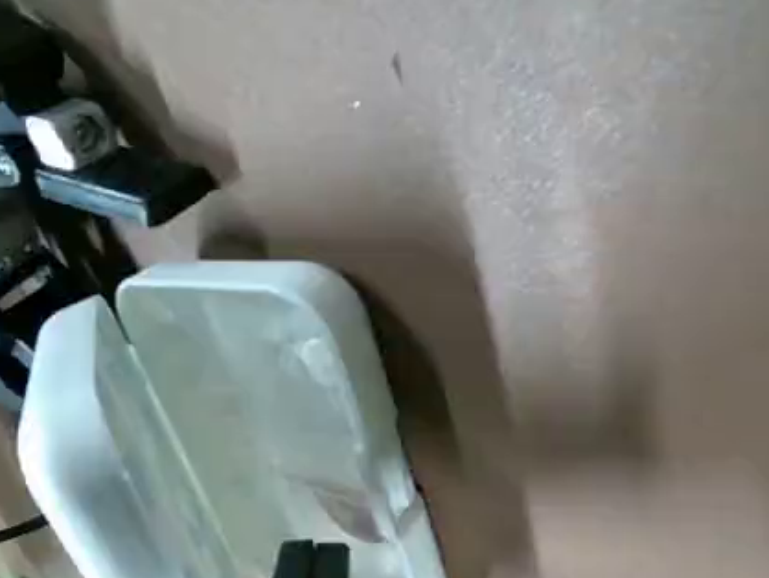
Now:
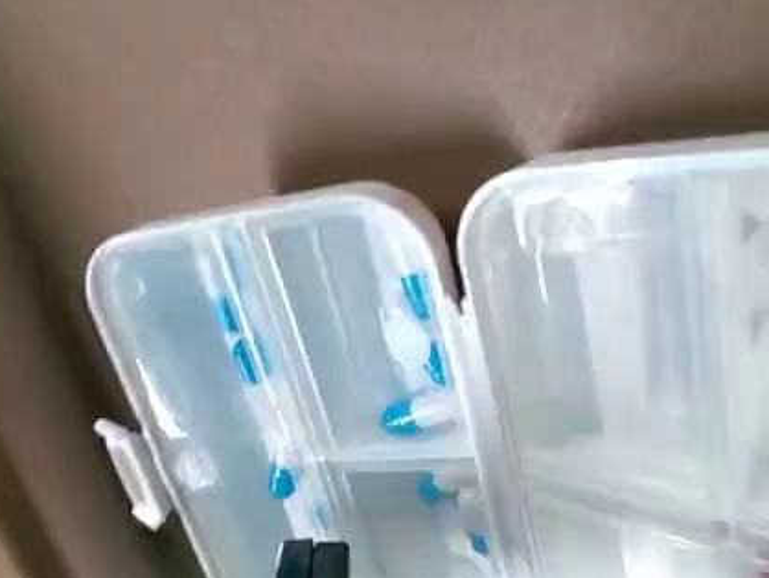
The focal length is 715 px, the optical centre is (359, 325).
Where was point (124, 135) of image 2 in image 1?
out of view
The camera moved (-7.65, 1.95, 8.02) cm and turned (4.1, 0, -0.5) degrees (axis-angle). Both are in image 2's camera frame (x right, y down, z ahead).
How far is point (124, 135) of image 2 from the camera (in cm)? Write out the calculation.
Match in image 1: out of view, so can't triangulate
Depth by eye ≈ 19.2 cm
